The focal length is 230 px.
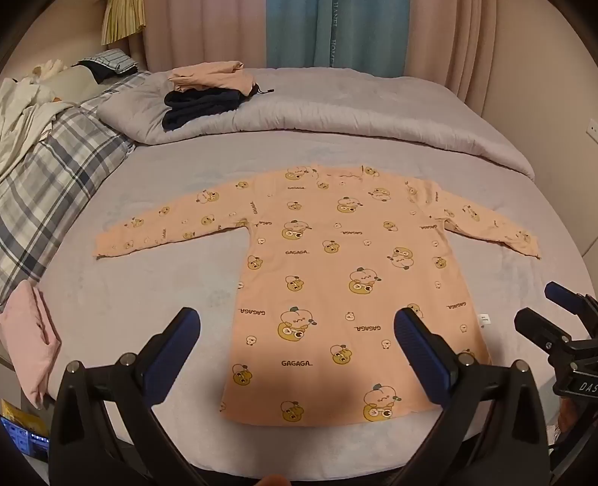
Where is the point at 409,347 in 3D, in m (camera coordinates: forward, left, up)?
(0.090, -0.051, -0.048)

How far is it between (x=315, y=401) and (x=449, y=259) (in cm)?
28.4

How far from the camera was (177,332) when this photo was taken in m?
0.08

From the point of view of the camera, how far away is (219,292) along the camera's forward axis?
287 mm

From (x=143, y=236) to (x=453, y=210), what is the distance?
1.964 ft

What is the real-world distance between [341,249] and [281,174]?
20.4 centimetres

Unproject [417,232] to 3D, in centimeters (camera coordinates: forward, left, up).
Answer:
(33.8, -19.2, 1.6)

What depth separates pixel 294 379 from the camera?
0.22 m

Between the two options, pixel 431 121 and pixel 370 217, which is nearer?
pixel 370 217

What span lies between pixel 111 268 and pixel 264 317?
30.4 cm

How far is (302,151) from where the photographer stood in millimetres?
497

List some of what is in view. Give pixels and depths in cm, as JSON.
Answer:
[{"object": "pale lilac bed sheet", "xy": [147, 299], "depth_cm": 27.9}, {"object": "grey quilted duvet", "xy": [336, 107], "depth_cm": 52.1}]

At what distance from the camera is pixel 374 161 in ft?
1.57

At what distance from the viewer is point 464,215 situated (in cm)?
37.8

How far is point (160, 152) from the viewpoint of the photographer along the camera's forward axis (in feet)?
1.76

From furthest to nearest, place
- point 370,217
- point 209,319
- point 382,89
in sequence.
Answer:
point 382,89 → point 370,217 → point 209,319

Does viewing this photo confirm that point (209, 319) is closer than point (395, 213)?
Yes

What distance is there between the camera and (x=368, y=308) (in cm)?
26.9
